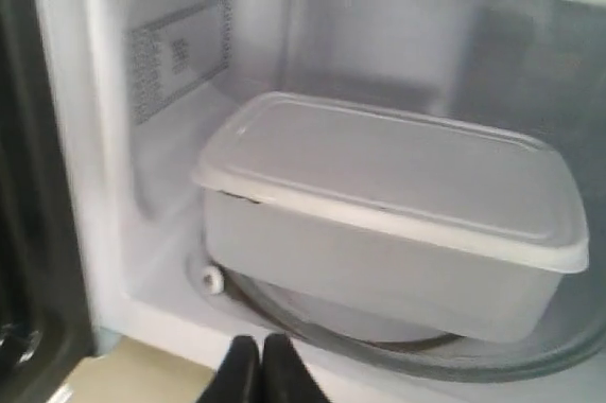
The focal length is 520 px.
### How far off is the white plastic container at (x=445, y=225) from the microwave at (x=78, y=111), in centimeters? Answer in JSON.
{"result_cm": 16}

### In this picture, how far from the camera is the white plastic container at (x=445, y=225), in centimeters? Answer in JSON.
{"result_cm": 23}

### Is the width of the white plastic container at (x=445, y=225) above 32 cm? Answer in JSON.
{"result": false}

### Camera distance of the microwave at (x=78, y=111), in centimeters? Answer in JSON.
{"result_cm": 22}

